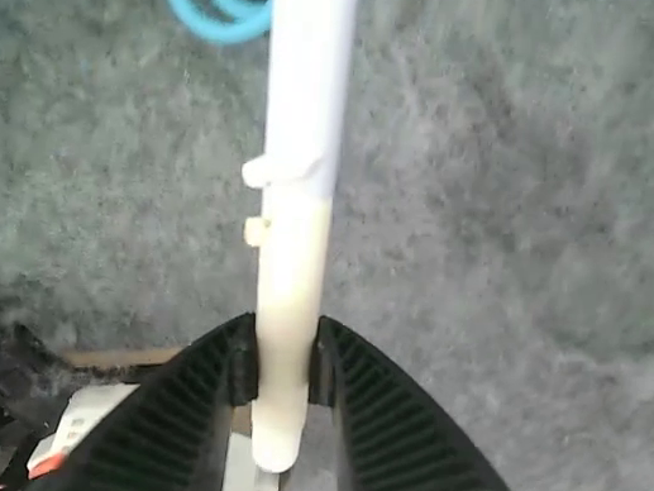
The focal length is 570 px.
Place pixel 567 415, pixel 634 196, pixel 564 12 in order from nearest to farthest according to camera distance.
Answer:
1. pixel 564 12
2. pixel 634 196
3. pixel 567 415

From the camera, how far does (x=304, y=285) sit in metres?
0.121

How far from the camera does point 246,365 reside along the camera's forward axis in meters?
0.118

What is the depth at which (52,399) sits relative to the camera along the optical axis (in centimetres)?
25.0

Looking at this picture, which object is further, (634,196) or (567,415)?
(567,415)

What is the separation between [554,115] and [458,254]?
0.060 meters

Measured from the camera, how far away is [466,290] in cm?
23.2

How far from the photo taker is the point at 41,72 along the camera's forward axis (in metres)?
0.187

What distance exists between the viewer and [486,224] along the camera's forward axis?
0.716 feet

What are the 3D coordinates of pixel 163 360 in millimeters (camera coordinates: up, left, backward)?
(-49, 70, -245)

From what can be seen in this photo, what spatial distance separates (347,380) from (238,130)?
4.47 inches

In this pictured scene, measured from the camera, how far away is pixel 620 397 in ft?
0.851

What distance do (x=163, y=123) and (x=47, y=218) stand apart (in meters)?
0.060

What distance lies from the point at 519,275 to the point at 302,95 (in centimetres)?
15.5

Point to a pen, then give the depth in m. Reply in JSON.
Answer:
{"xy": [300, 130], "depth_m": 0.105}

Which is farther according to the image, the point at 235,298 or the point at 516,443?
the point at 516,443

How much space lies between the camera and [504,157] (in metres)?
0.206

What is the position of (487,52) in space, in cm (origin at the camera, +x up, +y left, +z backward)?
(6.3, -5.2, -18.9)
